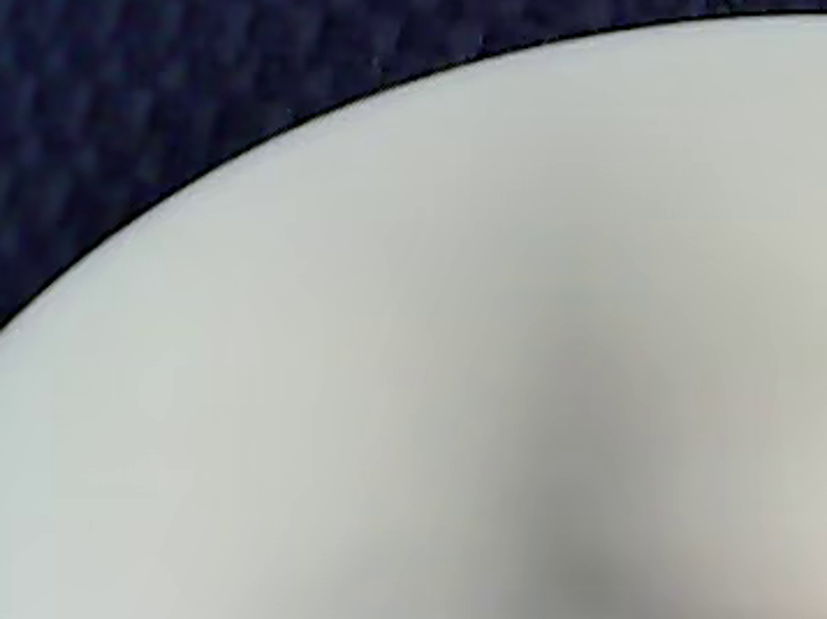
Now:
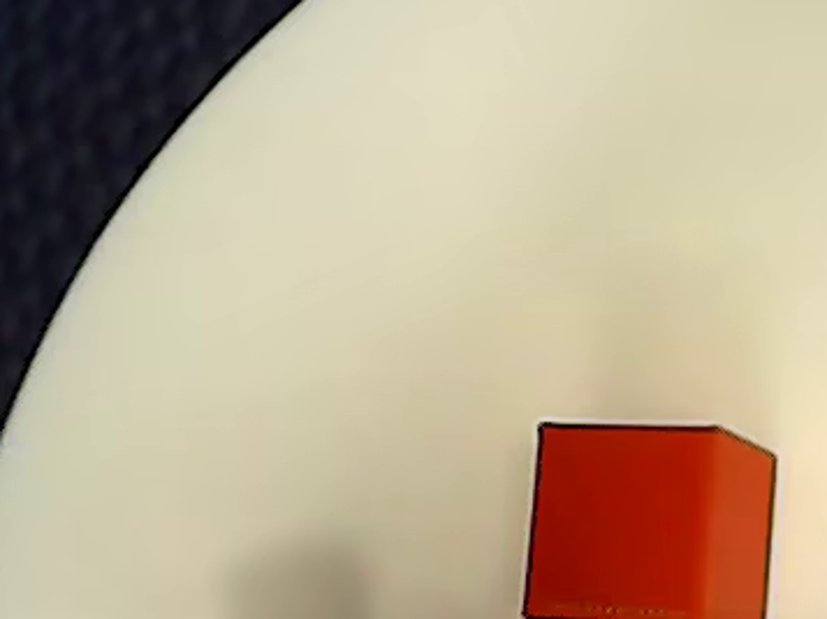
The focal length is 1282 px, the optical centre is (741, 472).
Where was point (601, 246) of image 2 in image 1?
out of view
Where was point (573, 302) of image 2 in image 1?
out of view
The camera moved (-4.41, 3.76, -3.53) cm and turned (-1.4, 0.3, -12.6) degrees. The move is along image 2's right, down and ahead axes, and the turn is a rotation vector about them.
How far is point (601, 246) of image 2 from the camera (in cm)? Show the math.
Same point in image 1: out of view, so can't triangulate
Estimated depth: about 15.0 cm
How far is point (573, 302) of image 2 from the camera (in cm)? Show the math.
Same point in image 1: out of view, so can't triangulate
Estimated depth: about 15.0 cm
